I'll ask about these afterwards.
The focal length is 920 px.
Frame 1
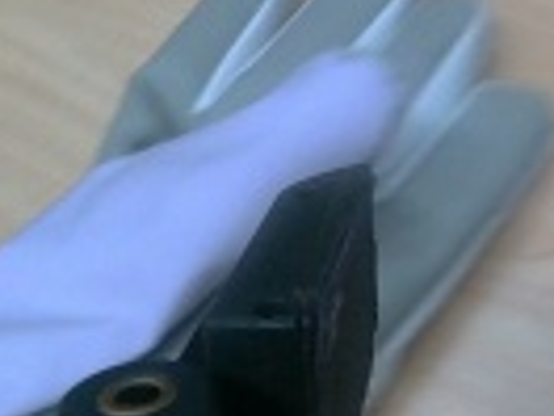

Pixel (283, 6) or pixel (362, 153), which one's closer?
Pixel (362, 153).
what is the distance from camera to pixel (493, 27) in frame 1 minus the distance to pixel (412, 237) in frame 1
6.6 cm.
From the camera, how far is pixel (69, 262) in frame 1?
22.0 cm.
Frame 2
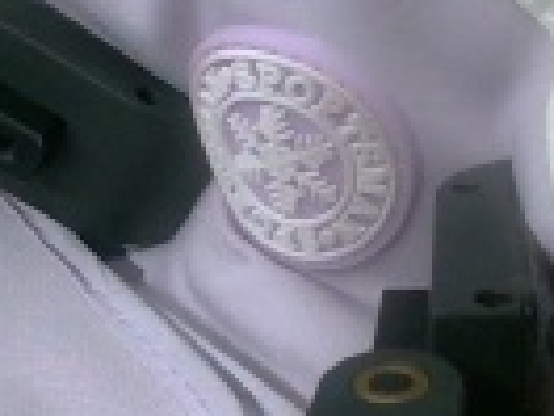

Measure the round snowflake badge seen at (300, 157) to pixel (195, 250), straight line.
2.1 cm.
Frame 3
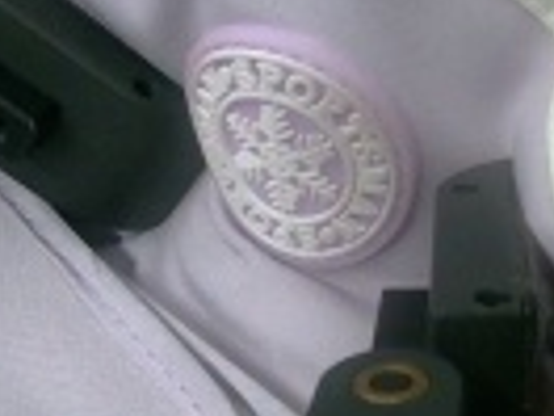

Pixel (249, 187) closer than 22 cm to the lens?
Yes.
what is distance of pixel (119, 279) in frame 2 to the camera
11.2 cm.
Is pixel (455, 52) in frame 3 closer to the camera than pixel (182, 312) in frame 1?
Yes.
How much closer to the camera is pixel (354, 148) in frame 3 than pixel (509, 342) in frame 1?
12.3 cm.
